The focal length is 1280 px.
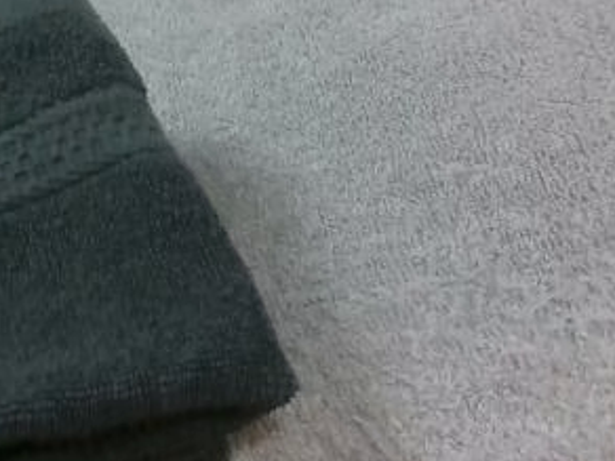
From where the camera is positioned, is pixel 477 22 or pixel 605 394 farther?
pixel 477 22

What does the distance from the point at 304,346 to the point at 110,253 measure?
0.198 ft

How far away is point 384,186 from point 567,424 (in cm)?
10.0

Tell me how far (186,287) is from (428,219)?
0.10 metres

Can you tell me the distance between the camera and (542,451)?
335 millimetres

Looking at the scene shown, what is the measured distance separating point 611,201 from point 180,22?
156 millimetres

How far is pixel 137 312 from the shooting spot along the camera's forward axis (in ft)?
1.08

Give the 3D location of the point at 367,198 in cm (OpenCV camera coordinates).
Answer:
(1.9, -1.0, 40.2)

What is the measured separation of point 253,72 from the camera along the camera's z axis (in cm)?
43.1

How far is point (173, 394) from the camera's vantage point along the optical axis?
1.036 ft

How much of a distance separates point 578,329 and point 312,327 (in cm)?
7.4

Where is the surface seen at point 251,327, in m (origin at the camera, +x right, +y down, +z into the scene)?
(-0.014, 0.024, 0.321)

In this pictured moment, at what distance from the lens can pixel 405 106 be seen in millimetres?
430

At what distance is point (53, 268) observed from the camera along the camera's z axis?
34.0 centimetres

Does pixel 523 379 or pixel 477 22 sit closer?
pixel 523 379

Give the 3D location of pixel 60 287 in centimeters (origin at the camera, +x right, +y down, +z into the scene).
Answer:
(-6.5, 1.5, 33.7)

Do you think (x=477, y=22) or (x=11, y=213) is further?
(x=477, y=22)

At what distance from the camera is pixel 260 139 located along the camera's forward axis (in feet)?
1.34

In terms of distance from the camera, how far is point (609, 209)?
399 mm

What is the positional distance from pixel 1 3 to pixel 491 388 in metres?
0.18

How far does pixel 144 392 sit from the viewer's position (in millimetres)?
315
